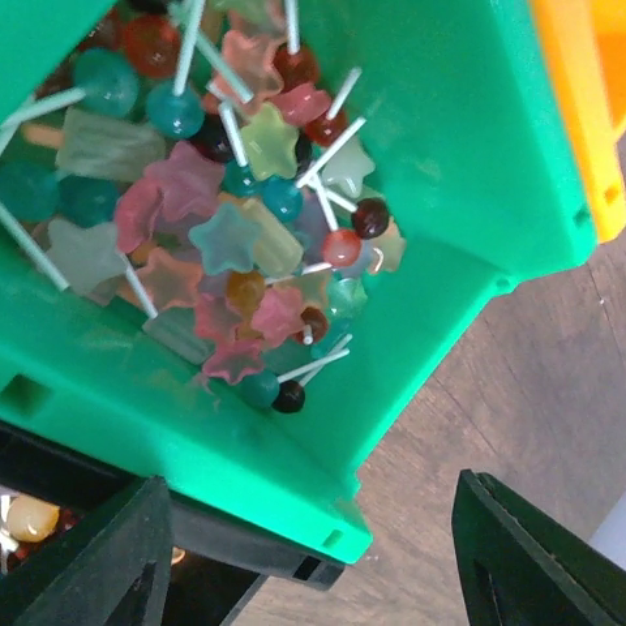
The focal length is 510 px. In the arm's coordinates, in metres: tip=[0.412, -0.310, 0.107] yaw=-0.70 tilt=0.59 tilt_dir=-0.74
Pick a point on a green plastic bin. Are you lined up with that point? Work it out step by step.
Green plastic bin: at (466, 140)
Spot straight below the gripper: (228, 407)
Error right in the image: about 0.078 m
Error up in the image: about 0.054 m
Image right, in the arm's axes = (cos(yaw), sin(yaw)) = (cos(-0.70), sin(-0.70)) = (0.765, -0.644)
Image up, in the arm's axes = (-sin(yaw), cos(yaw)) = (0.644, 0.765)
Move = error right * image right + error up * image up = 0.078 * (0.765, -0.644) + 0.054 * (0.644, 0.765) = (0.094, -0.009) m
Target = tip + move = (0.412, -0.310) + (0.094, -0.009) = (0.506, -0.319) m
Distance to move = sqrt(0.094^2 + (-0.009)^2) = 0.094 m
Lined up (within 0.02 m)? 0.094 >= 0.02, so no
